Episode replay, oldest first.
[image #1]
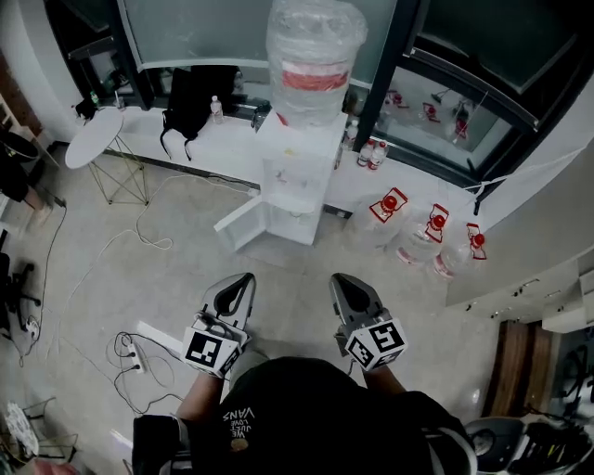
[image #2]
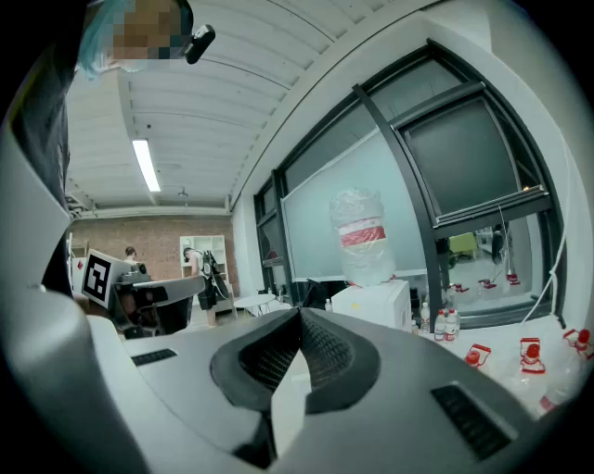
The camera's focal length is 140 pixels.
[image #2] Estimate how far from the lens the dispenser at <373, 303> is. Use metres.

approx. 0.51 m

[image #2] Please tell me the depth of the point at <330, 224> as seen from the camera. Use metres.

approx. 1.57 m

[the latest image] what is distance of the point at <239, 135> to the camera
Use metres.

approx. 1.84 m

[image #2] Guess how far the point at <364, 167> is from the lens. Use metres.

approx. 1.20 m

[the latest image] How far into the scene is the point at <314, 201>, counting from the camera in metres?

approx. 1.75 m

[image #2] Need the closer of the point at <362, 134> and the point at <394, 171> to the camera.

the point at <394, 171>

